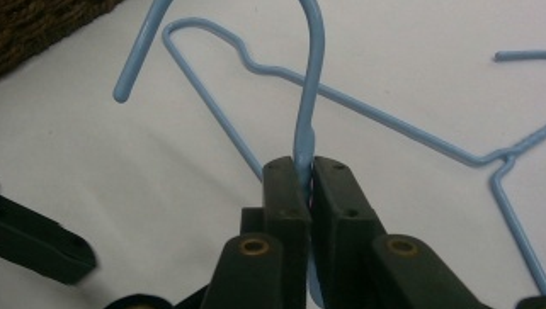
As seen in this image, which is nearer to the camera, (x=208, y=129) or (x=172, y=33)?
(x=208, y=129)

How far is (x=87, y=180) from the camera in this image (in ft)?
0.68

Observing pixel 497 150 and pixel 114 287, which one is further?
pixel 497 150

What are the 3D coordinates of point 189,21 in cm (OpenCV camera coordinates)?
(-5.8, -9.2, 26.0)

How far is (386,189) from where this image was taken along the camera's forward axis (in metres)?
0.20

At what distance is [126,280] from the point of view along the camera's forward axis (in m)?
0.18

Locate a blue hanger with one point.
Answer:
[303, 80]

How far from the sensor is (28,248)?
125 mm

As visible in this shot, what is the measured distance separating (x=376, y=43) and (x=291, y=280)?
20.7 cm

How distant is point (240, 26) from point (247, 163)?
0.348ft

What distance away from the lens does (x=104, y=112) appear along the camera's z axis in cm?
23.0

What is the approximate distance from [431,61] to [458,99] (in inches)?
1.22

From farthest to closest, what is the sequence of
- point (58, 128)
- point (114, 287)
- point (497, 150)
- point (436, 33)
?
point (436, 33) → point (58, 128) → point (497, 150) → point (114, 287)

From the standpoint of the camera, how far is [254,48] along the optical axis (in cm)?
24.9

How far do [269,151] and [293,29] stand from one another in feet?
0.31

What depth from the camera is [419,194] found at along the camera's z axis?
0.20m

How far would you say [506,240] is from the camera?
0.597 feet

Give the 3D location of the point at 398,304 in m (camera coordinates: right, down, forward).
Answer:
(0.020, 0.024, 0.059)
